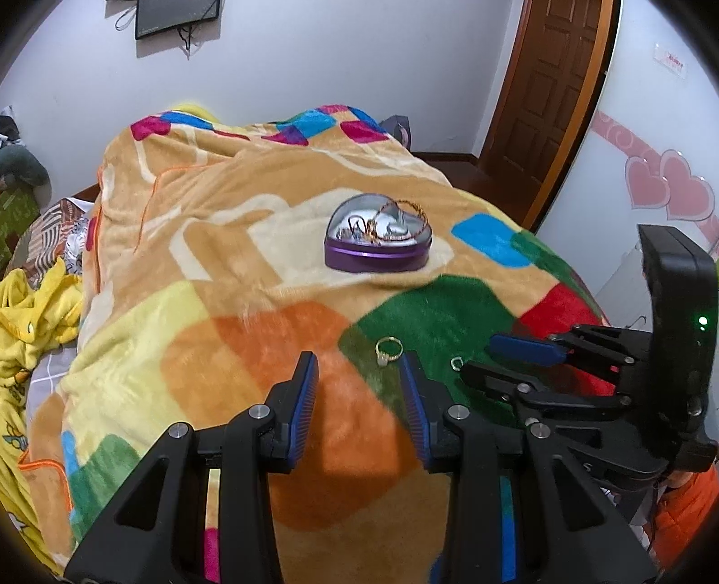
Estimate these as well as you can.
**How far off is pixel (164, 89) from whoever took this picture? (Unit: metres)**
0.788

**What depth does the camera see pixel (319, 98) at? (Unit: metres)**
1.222

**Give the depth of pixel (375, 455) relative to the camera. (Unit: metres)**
0.129

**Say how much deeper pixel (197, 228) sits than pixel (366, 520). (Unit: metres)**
0.142

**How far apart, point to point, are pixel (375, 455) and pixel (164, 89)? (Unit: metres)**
1.530

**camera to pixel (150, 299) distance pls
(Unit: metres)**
0.167

